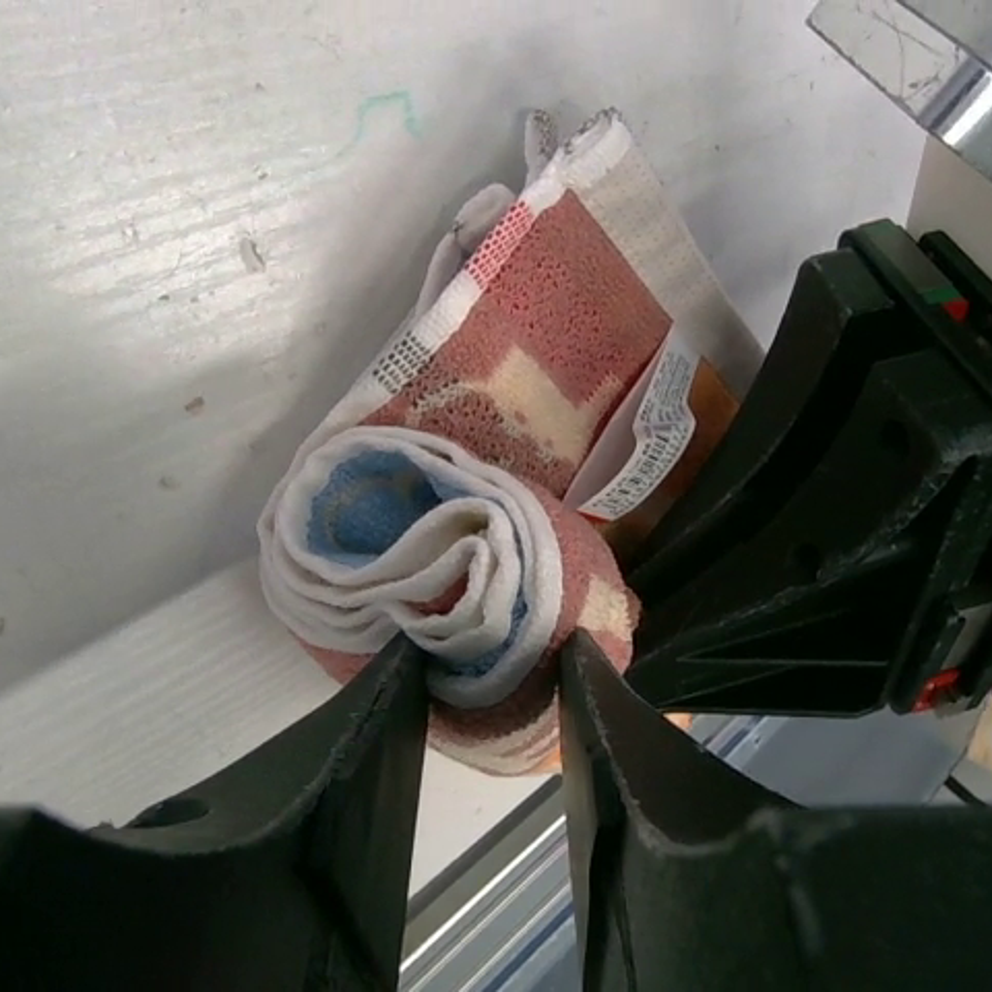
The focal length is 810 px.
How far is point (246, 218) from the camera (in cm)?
13.9
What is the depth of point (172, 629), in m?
0.16
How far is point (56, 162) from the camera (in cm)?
11.7
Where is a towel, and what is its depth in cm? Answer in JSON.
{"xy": [571, 249], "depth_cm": 16.2}
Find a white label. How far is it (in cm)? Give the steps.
Pixel: (662, 422)
Edge pixels: (617, 415), (679, 456)
Size in the image = sqrt((679 - 617)**2 + (456 - 415)**2) = 74 px
Actual size ~ 1.8 cm
Depth = focal length * actual size / size in the image = 810 * 1.8 / 74 = 19.7 cm
